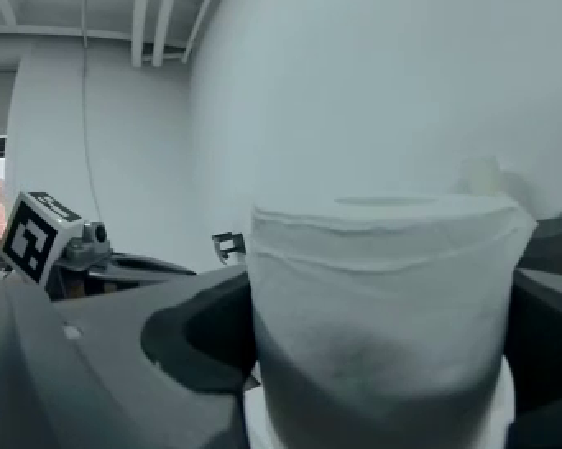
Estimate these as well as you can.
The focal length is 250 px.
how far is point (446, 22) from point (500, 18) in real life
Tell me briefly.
88 mm
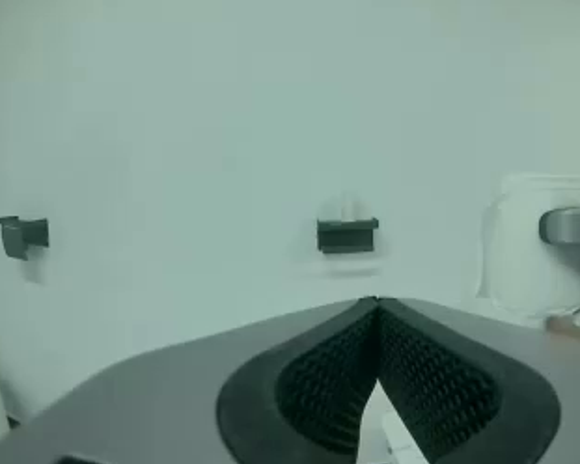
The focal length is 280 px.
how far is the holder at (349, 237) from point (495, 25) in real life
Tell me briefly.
1039 mm
